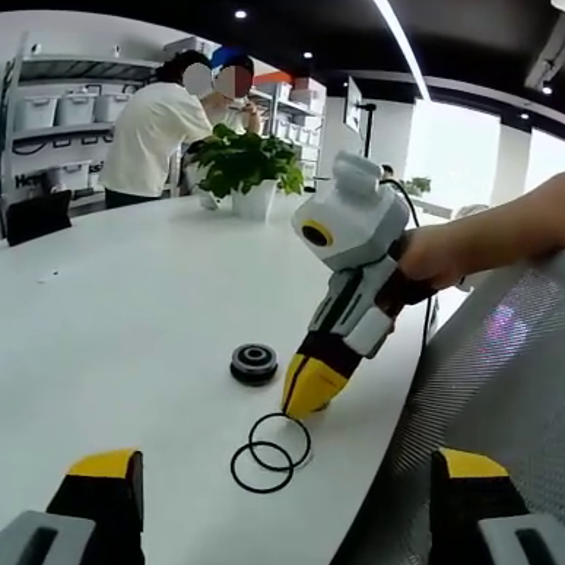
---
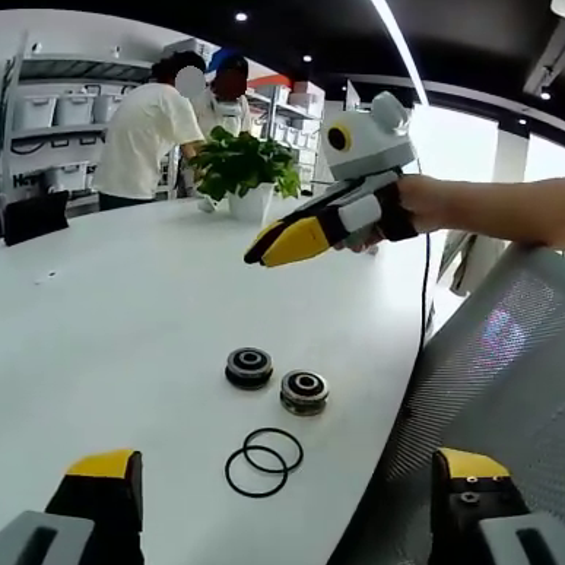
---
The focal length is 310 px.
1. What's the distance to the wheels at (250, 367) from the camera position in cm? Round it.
27 cm.
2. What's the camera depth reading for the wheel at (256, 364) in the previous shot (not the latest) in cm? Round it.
27 cm.
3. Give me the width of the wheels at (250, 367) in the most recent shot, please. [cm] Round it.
4 cm.
